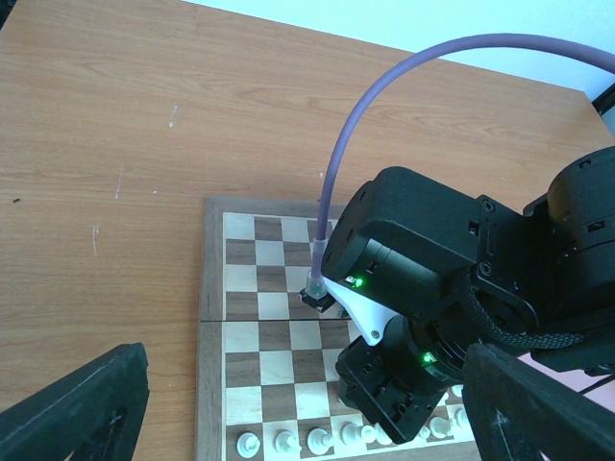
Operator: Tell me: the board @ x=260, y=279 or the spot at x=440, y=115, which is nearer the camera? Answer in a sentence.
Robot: The board @ x=260, y=279 sits closer.
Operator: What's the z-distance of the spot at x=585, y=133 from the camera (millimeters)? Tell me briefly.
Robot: 770 millimetres.
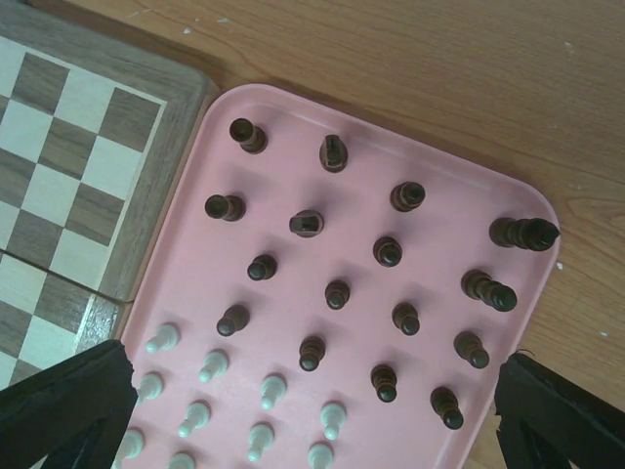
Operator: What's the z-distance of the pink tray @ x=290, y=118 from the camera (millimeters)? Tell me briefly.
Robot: 235 millimetres.
